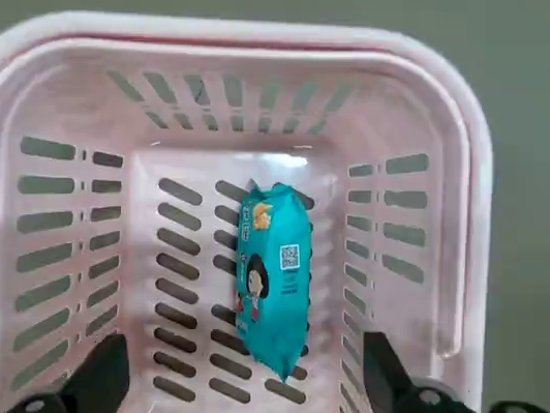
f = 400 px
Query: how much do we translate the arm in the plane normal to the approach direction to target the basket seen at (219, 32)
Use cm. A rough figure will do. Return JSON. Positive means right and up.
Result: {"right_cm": -1, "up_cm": 11}
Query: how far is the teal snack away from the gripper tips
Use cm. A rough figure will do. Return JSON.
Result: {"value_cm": 9}
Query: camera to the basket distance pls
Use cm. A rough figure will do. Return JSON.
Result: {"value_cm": 14}
